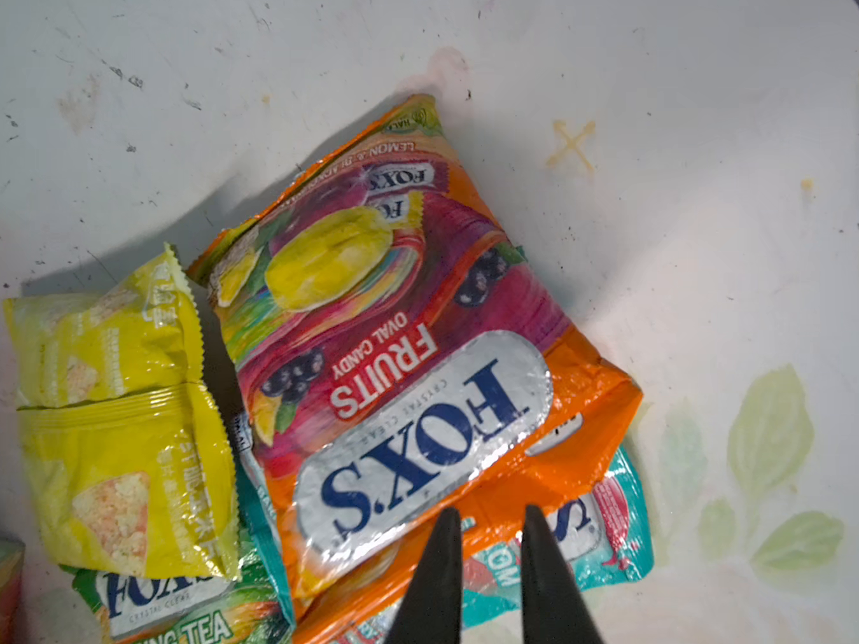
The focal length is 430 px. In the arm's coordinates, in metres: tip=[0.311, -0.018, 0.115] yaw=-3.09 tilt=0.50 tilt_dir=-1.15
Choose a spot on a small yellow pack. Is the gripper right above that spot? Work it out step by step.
Small yellow pack: at (128, 463)
Where the gripper would land: (506, 449)
Offset right in the image ≈ -0.156 m
Offset up in the image ≈ -0.018 m
Image right, in the arm's axes = (cos(yaw), sin(yaw)) = (cos(-3.09), sin(-3.09)) = (-0.999, -0.052)
Image up, in the arm's axes = (-sin(yaw), cos(yaw)) = (0.052, -0.999)
Move = offset right * image right + offset up * image up = -0.156 * (-0.999, -0.052) + (-0.018) * (0.052, -0.999) = (0.155, 0.026) m
New position = tip + move = (0.311, -0.018) + (0.155, 0.026) = (0.466, 0.008) m
Length of the move = sqrt(0.155^2 + 0.026^2) = 0.157 m
Lined up (within 0.02 m)? 0.157 >= 0.02, so no
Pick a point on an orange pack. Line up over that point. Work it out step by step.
Orange pack: at (429, 391)
Where the gripper would land: (506, 449)
Offset right in the image ≈ -0.026 m
Offset up in the image ≈ 0.016 m
Image right, in the arm's axes = (cos(yaw), sin(yaw)) = (cos(-3.09), sin(-3.09)) = (-0.999, -0.052)
Image up, in the arm's axes = (-sin(yaw), cos(yaw)) = (0.052, -0.999)
Move = offset right * image right + offset up * image up = -0.026 * (-0.999, -0.052) + 0.016 * (0.052, -0.999) = (0.027, -0.015) m
New position = tip + move = (0.311, -0.018) + (0.027, -0.015) = (0.338, -0.033) m
Length of the move = sqrt(0.027^2 + (-0.015)^2) = 0.031 m
Lined up to begin with (within 0.02 m)? 0.031 >= 0.02, so no
